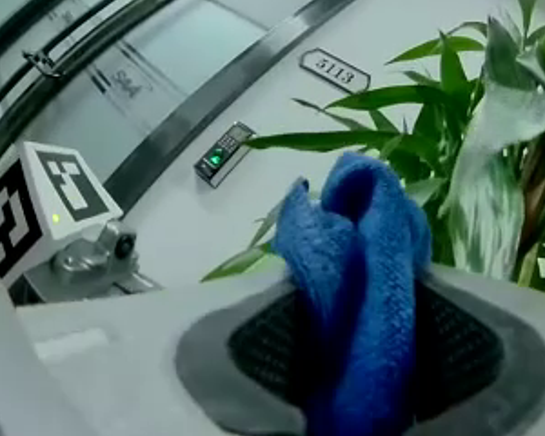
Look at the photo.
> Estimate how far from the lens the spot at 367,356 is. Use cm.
8.4 cm
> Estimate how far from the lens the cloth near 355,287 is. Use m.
0.091 m
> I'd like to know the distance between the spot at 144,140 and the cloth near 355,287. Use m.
0.968 m
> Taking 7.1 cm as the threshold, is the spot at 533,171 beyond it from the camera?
Yes
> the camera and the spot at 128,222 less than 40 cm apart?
No
